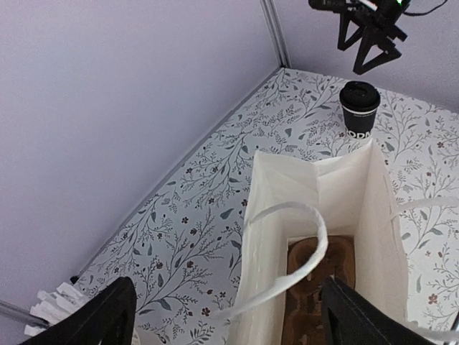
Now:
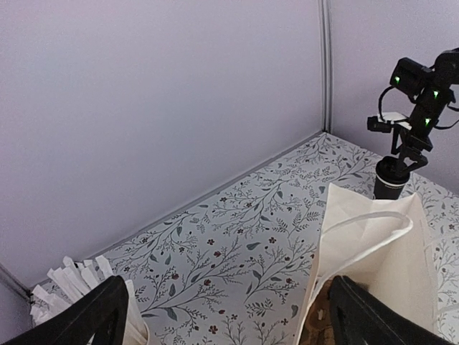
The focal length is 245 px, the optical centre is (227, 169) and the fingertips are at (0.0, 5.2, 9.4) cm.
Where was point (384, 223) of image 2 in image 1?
[341, 182]
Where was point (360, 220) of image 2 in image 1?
[310, 184]
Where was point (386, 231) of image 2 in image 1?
[347, 189]
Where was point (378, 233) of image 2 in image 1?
[337, 192]
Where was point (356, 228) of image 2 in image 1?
[310, 193]
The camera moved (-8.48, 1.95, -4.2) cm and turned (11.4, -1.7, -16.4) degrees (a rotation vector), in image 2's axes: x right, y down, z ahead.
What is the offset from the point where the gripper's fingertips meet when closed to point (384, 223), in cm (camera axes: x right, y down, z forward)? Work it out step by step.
Same point in image 1: (341, 182)
Lens distortion: too large to triangulate
Estimated depth ≈ 23.9 cm
Right of the camera ≈ 18.3 cm
Down from the camera ≈ 6.3 cm
From the fingertips = (right, down, depth) − fingertips = (18.3, 6.3, 23.9) − (0.0, 5.2, 9.4) = (18.3, 1.1, 14.5) cm
Would closing now pinch that exact spot? no
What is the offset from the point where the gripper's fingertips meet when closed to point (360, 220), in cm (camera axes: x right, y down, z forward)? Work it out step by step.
Same point in image 1: (310, 184)
Lens distortion: too large to triangulate
Estimated depth ≈ 24.0 cm
Right of the camera ≈ 14.7 cm
Down from the camera ≈ 5.7 cm
From the fingertips = (right, down, depth) − fingertips = (14.7, 5.7, 24.0) − (0.0, 5.2, 9.4) = (14.7, 0.5, 14.6) cm
Would closing now pinch that exact spot? no
